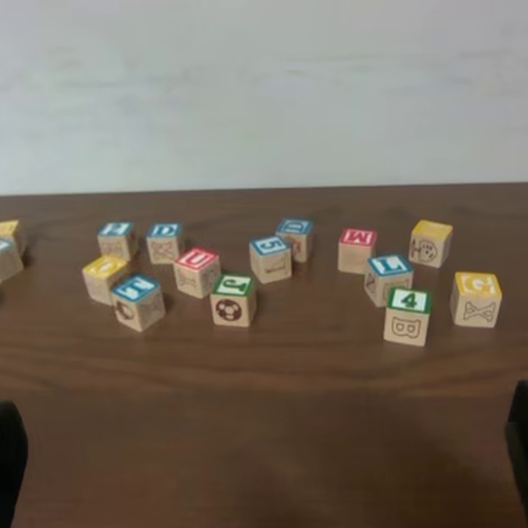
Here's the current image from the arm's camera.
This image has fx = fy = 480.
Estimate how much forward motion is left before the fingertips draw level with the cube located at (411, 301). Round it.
23cm
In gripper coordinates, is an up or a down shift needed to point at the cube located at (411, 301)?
Down
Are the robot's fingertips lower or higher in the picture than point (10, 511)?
Higher
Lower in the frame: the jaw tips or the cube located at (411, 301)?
The jaw tips
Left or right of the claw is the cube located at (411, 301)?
Right
